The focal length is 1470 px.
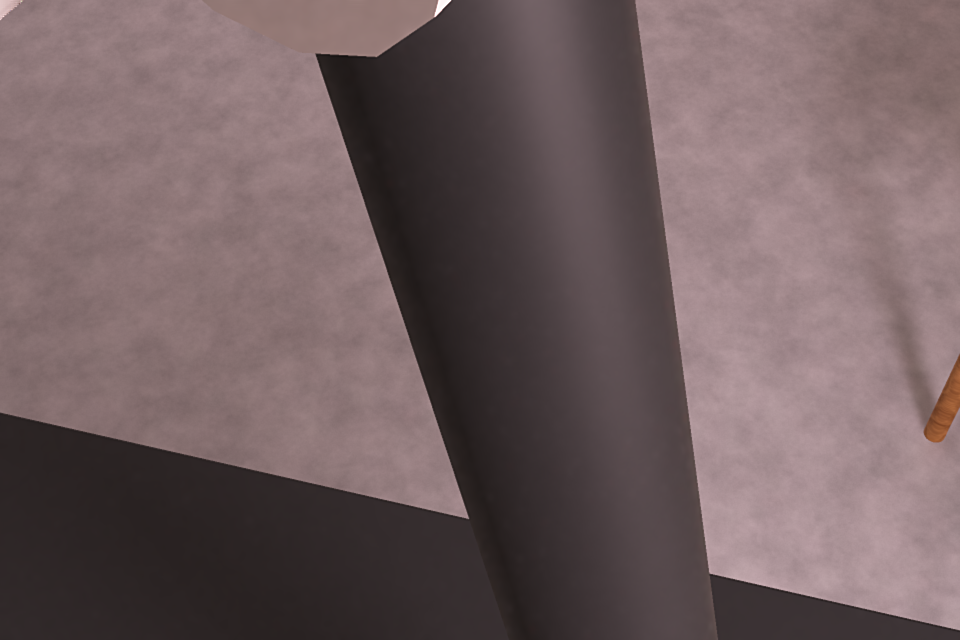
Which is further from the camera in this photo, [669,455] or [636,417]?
[669,455]

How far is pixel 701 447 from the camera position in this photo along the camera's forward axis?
191.8 cm

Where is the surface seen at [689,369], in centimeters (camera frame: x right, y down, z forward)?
(28.4, 6.7, 199.0)

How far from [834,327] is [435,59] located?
6.098ft

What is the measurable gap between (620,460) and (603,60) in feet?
0.344

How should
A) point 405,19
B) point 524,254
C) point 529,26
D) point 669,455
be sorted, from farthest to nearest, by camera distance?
point 669,455 → point 524,254 → point 529,26 → point 405,19

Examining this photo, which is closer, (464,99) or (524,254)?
(464,99)

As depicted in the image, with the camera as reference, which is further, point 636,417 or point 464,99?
point 636,417

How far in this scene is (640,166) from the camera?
28.0 centimetres

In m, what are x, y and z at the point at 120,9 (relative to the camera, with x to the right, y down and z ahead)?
(-0.590, -0.509, 2.405)

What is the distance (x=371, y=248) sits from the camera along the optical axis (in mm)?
2113

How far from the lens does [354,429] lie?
1934 millimetres

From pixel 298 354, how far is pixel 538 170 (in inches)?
69.45

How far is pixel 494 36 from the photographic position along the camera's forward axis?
0.238m

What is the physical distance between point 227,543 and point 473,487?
0.502 meters

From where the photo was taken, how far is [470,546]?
32.21 inches

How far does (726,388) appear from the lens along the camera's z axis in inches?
77.64

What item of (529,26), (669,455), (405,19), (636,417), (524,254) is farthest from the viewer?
(669,455)

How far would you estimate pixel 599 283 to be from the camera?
28.7 centimetres

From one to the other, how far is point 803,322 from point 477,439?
5.812ft

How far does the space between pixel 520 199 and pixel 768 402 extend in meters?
1.742

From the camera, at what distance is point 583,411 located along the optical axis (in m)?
0.310

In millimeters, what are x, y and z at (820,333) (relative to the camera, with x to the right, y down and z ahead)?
(470, 19, 2025)
